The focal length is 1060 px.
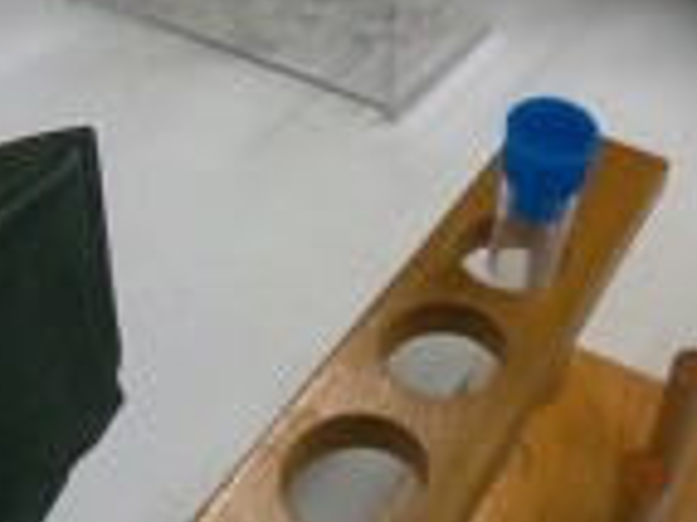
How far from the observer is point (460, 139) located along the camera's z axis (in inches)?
14.73

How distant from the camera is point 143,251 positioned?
0.334 meters

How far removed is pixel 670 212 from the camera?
34.6cm

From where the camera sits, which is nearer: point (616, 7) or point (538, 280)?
point (538, 280)

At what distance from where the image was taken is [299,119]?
383 millimetres

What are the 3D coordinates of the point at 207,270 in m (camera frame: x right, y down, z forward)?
(-0.040, 0.002, 0.328)

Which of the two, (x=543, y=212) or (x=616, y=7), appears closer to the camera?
(x=543, y=212)

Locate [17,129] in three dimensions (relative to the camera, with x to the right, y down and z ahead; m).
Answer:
(-0.110, -0.046, 0.378)

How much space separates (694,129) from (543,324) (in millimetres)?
215

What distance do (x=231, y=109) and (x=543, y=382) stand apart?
8.79 inches

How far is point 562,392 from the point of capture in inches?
10.66

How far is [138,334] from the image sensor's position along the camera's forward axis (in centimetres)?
31.0

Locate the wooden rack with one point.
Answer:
(470,373)

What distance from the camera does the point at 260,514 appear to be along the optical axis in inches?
6.57

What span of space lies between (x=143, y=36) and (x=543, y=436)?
24.2 cm

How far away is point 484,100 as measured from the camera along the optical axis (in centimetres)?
39.2

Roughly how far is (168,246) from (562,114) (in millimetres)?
182
